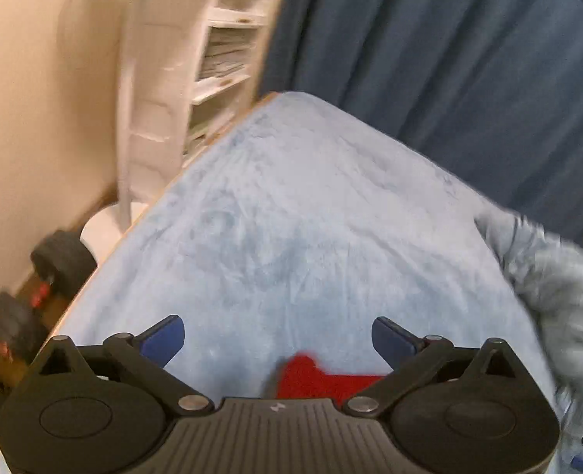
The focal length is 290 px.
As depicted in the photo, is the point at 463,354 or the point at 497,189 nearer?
the point at 463,354

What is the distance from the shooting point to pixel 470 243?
738 millimetres

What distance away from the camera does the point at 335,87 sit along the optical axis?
1015mm

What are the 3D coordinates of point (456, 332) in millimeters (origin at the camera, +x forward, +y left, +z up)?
(460, -313, -175)

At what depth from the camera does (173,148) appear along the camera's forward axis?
2.589 feet

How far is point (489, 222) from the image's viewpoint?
2.675 feet

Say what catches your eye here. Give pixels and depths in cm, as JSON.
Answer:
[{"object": "dark blue curtain", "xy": [462, 87], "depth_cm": 88.8}]

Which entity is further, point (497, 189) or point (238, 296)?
point (497, 189)

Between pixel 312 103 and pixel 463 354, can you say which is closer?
pixel 463 354

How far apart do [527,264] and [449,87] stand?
712 millimetres

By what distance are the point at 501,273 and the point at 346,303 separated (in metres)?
0.630

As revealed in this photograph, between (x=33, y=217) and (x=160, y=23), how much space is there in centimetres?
59.4

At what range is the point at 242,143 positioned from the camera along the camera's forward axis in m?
0.626

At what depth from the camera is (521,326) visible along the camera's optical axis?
1.850ft

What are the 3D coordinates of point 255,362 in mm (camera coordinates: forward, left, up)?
(300, 40, -139)

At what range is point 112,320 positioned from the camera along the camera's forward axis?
0.268m

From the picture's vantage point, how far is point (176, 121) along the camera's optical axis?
2.397 feet

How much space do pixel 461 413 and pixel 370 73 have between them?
3.689 feet
